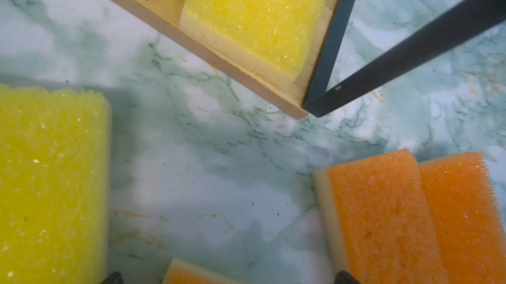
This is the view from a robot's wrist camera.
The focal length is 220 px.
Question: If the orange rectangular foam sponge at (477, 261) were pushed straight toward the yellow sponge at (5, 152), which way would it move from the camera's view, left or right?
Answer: left

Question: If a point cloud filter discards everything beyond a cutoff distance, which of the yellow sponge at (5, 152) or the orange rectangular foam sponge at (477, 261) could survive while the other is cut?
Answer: the yellow sponge

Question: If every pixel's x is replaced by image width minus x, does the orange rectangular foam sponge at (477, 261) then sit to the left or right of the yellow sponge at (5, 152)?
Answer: left

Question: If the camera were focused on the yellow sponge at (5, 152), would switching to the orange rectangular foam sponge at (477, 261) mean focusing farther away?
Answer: yes

